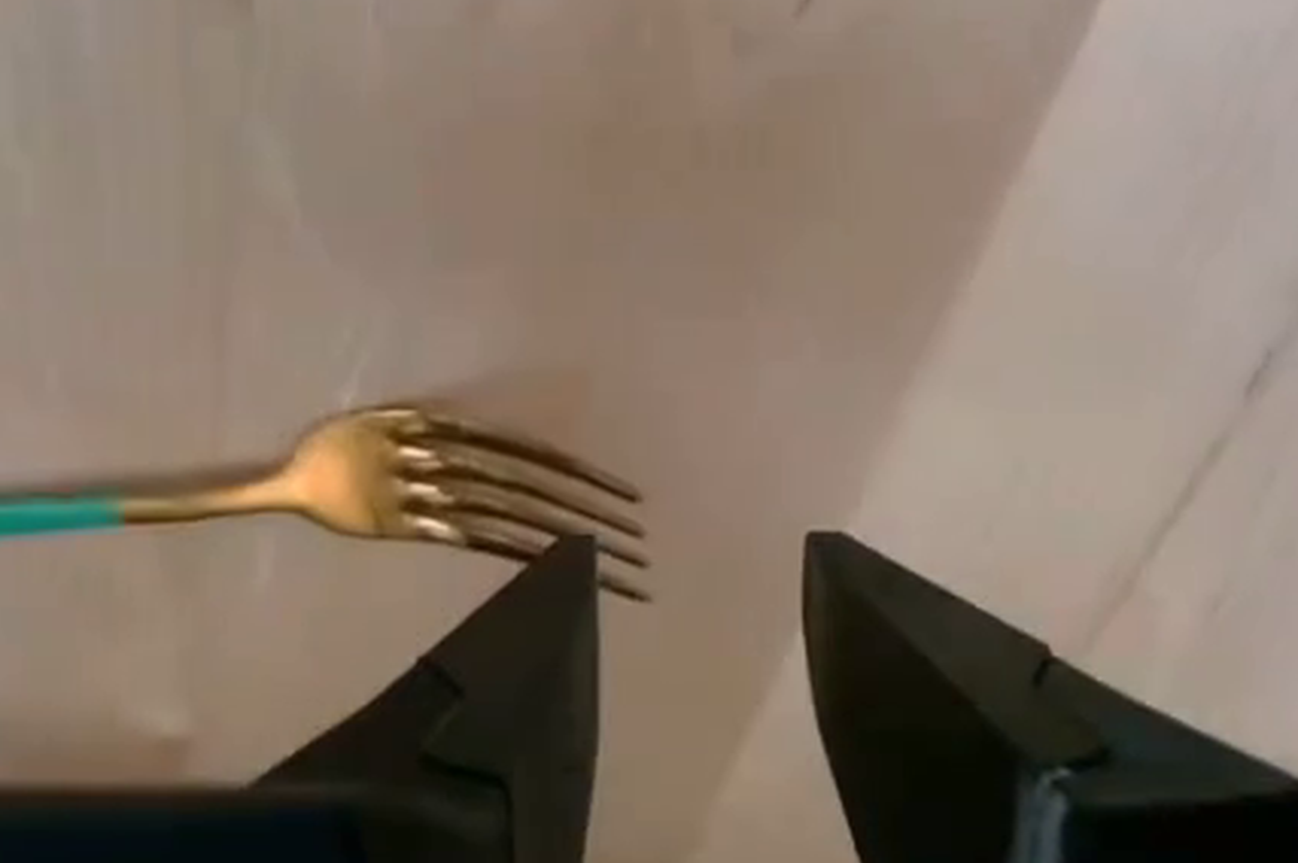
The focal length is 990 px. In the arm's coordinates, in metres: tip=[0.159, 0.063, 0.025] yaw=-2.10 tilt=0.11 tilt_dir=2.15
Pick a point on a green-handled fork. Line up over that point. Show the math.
Green-handled fork: pixel (296, 499)
Spot straight below the gripper: (694, 431)
Error right in the picture ≈ -0.059 m
Error up in the picture ≈ -0.012 m
Picture right, in the arm's axes = (cos(yaw), sin(yaw)) = (cos(-2.10), sin(-2.10)) = (-0.505, -0.863)
Picture up, in the arm's axes = (-sin(yaw), cos(yaw)) = (0.863, -0.505)
Move = error right * picture right + error up * picture up = -0.059 * (-0.505, -0.863) + (-0.012) * (0.863, -0.505) = (0.019, 0.057) m
Target = tip + move = (0.159, 0.063) + (0.019, 0.057) = (0.178, 0.120) m
Length of the move = sqrt(0.019^2 + 0.057^2) = 0.060 m
Lined up to begin with (within 0.02 m)? 0.060 >= 0.02, so no
